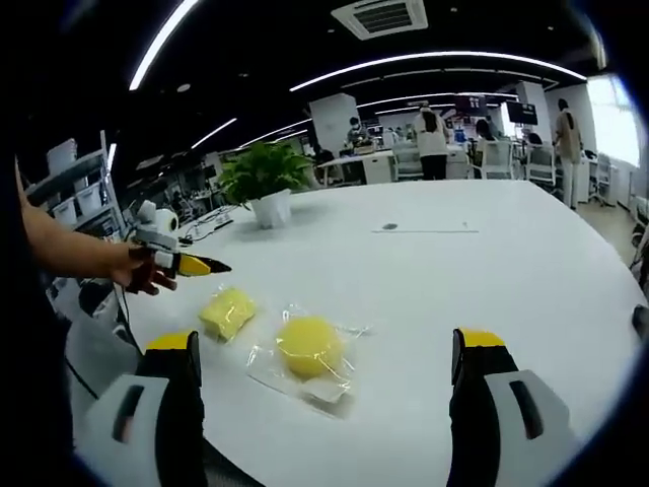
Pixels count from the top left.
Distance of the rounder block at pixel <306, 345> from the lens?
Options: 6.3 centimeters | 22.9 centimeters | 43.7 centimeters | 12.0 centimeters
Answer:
22.9 centimeters
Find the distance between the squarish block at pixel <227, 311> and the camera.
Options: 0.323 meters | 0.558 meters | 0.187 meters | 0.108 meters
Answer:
0.323 meters
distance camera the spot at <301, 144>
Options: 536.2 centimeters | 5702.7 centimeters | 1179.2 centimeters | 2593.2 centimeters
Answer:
536.2 centimeters
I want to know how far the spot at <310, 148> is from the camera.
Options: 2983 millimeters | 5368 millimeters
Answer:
5368 millimeters
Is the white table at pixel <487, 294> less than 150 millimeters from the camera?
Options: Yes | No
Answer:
No
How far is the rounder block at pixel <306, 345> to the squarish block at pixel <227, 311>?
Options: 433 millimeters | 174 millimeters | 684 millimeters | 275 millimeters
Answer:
174 millimeters
